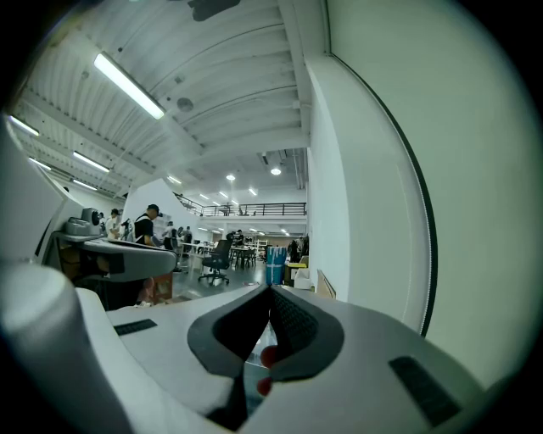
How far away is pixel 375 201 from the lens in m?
0.259

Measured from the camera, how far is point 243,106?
142.2 centimetres

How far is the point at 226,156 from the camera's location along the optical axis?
85.26 inches

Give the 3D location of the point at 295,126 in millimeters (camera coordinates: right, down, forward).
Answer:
(401, -1485, 1781)

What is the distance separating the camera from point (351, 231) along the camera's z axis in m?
0.260

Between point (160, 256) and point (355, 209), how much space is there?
0.370m

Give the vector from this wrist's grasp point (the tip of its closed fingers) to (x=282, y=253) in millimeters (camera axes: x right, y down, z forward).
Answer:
(296, 805, 2880)

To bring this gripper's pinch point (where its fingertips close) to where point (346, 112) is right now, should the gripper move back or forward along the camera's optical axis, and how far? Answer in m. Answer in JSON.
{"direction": "forward", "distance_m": 0.236}

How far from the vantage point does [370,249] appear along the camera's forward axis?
23.9cm

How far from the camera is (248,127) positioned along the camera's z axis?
1.804 meters

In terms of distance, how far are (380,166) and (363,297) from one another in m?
0.339

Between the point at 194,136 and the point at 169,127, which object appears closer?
the point at 169,127

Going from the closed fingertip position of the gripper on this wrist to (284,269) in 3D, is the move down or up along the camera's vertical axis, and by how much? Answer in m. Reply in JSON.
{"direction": "down", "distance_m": 1.209}

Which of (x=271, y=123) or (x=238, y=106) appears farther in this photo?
(x=271, y=123)

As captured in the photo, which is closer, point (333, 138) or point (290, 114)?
point (333, 138)

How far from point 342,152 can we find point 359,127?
141 millimetres

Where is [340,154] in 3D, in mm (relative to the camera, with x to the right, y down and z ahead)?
(196, -180, 311)

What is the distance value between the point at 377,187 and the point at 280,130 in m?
2.105

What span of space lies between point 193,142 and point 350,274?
2832mm

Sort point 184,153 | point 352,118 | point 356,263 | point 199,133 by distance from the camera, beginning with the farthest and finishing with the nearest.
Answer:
point 184,153
point 199,133
point 352,118
point 356,263

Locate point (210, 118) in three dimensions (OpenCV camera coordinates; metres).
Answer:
(-0.931, -1.555, 1.565)

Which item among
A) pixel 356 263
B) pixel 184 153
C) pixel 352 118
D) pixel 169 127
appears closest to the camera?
pixel 356 263

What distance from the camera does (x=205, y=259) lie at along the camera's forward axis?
270.4 centimetres

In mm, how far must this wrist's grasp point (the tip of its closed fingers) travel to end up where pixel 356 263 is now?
242

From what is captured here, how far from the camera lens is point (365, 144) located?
299mm

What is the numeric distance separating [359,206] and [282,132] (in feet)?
6.824

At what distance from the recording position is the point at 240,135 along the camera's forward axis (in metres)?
1.956
